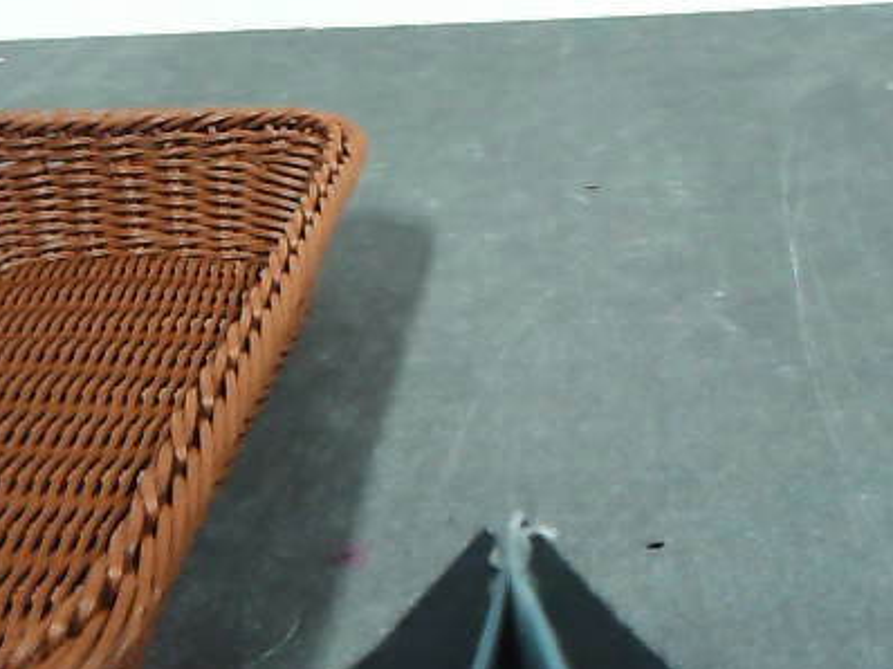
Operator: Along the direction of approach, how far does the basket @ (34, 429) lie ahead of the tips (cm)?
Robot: Roughly 17.6 cm.
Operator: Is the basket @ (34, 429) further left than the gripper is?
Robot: Yes.
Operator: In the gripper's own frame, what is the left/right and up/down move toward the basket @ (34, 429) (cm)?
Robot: Left 15.3 cm, down 6.6 cm.
